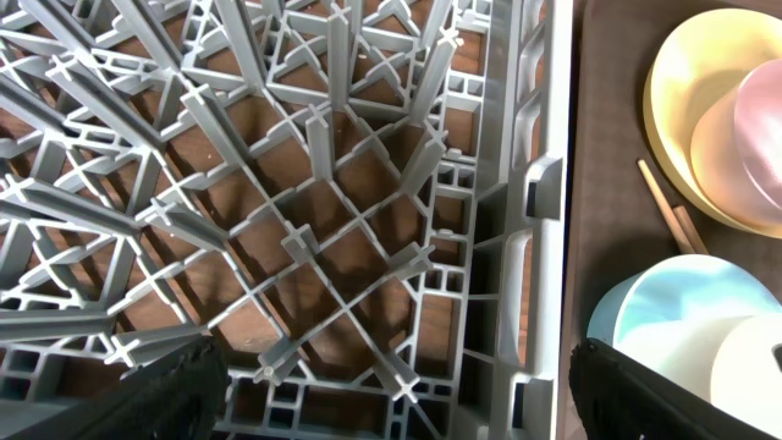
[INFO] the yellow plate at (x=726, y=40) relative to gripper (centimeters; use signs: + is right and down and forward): [26.5, -6.3, 27.5]
